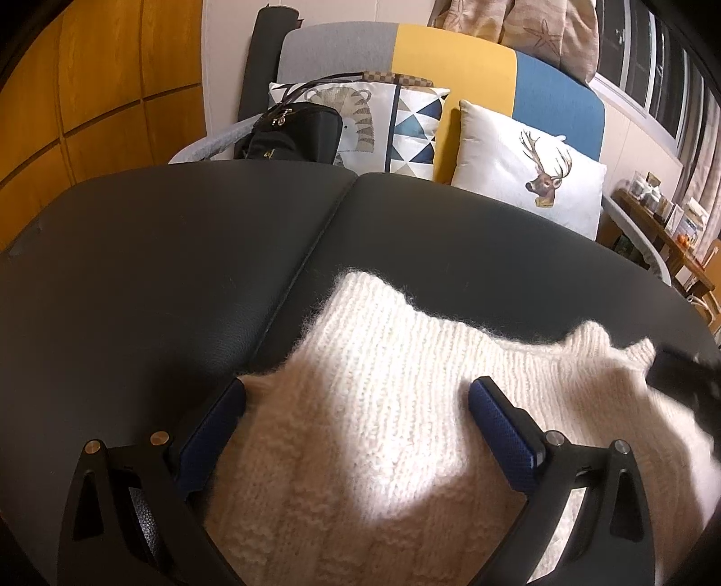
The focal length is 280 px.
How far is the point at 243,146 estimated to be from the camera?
0.694 meters

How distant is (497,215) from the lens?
283mm

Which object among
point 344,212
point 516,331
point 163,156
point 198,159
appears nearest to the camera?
point 516,331

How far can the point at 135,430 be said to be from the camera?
0.103 meters

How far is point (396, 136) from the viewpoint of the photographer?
23.66 inches

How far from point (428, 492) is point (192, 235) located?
26.0 cm

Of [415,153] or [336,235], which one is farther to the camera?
[415,153]

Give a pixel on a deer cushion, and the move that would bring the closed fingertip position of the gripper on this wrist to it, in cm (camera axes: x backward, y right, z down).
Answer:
[532,176], offset (-43.2, 46.4, -36.3)

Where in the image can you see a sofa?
(455, 59)

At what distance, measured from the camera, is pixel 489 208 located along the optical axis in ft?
0.959

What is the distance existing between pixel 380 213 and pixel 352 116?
0.521m

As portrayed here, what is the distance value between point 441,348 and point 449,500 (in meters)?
0.068

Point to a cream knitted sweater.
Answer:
[361,397]

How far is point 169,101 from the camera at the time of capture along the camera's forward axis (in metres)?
0.752

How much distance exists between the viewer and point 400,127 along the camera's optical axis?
1.926ft

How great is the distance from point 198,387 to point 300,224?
16.1cm

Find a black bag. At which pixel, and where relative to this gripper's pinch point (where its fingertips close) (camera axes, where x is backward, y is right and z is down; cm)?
(298, 135), offset (-43.3, -13.5, -42.8)

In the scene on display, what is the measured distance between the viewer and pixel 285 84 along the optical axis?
63.5cm

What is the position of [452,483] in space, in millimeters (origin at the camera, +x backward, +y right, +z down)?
(-79, 35, 65)

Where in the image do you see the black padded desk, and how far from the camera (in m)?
[158,280], 0.180 m

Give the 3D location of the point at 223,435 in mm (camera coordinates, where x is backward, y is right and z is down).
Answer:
(-78, -45, 45)

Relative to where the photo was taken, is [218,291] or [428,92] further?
[428,92]
